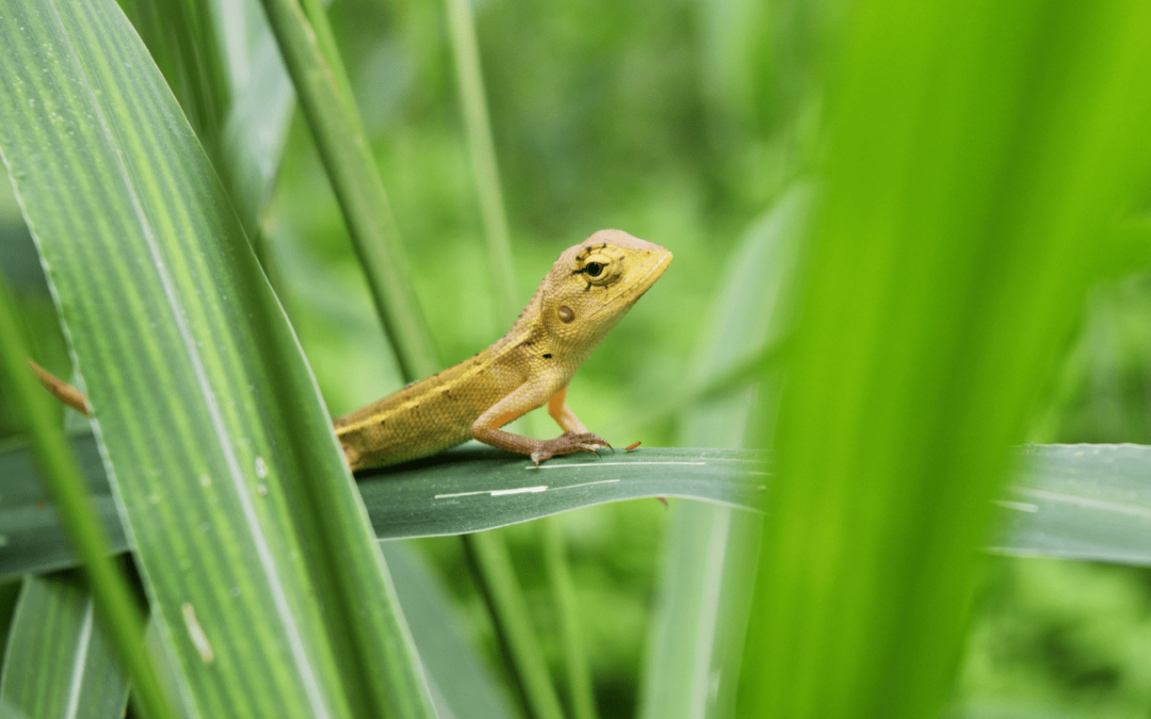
(1) At what distance from the camera does the lizard at (502,369) appear? (in cm) Answer in JSON.
Solution: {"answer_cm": 10.8}
(2) Is the breadth of the lizard at (502,369) smaller than 3 cm? Answer in JSON.
Solution: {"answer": true}
